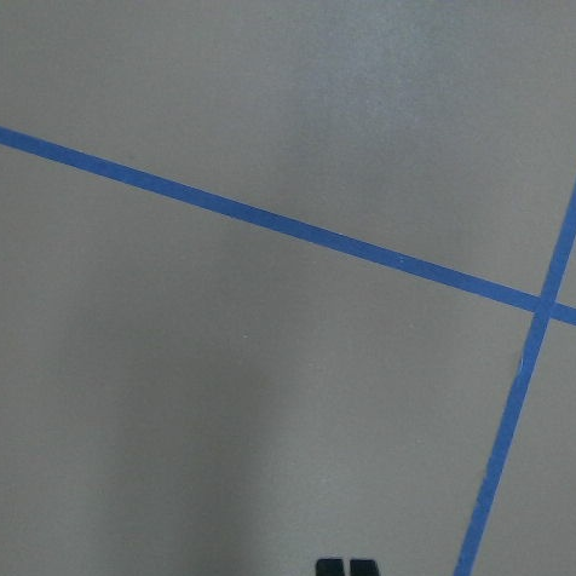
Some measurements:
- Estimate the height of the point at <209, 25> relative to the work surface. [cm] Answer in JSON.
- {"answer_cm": 0.0}
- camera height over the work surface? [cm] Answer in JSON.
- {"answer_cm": 34.5}
